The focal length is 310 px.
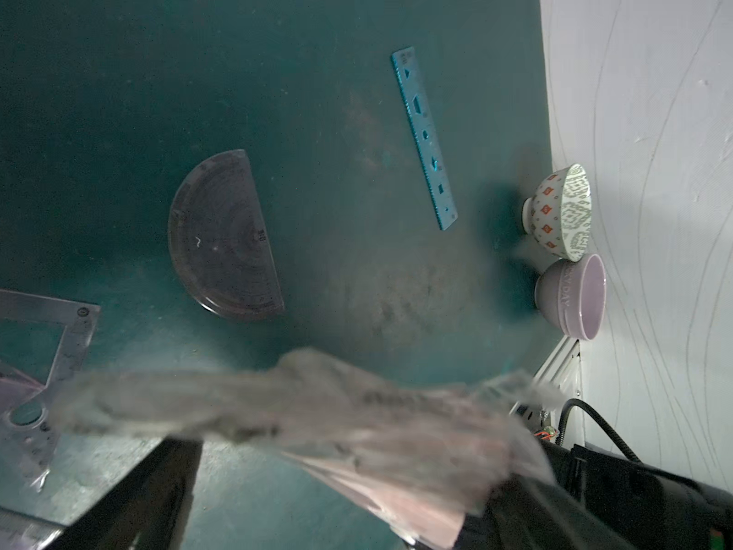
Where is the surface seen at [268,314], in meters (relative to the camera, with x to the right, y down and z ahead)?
(-0.064, 0.024, 0.194)

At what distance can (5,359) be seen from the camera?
11.4 centimetres

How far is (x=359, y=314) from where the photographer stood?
24.9 cm

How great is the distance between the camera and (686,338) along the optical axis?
21.39 inches

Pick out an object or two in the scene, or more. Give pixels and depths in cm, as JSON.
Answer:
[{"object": "lilac bowl", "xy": [573, 298], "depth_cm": 43.0}, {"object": "protractor", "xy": [223, 238], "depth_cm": 17.2}, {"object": "blue ruler", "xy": [423, 137], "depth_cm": 29.4}]

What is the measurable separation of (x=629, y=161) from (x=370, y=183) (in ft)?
1.559

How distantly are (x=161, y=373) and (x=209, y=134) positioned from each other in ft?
0.411

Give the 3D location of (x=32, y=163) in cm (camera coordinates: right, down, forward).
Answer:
(-14.3, -4.4, 11.6)

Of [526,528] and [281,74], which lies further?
[281,74]

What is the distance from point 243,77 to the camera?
17.6 cm

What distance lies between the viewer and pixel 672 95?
1.477 feet

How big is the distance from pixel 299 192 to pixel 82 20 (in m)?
0.128

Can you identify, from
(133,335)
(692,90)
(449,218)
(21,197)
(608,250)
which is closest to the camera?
(21,197)

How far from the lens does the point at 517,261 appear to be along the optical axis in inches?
17.38

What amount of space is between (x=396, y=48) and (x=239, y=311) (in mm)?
241

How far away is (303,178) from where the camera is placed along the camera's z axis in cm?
20.6

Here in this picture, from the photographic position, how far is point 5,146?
0.110 meters

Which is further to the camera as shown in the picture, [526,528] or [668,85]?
[668,85]
